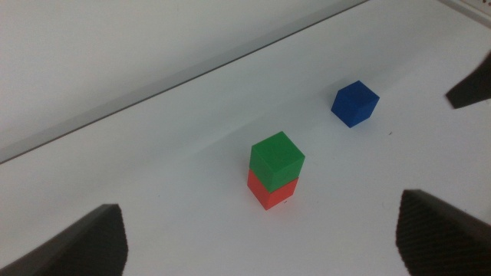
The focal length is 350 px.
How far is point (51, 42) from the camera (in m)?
0.50
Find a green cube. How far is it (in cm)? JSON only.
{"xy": [277, 157], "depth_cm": 42.8}
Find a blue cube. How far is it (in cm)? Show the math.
Pixel: (357, 100)
Endpoints: (340, 118), (368, 88)
Span in pixels = √((368 - 340)² + (118 - 88)²) = 41 px
Physical span ≈ 6.9 cm
Distance = focal length · physical span / span in pixels = 350 · 6.9 / 41 = 58.9 cm
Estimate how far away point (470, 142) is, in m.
0.60
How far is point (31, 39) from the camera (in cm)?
48.1
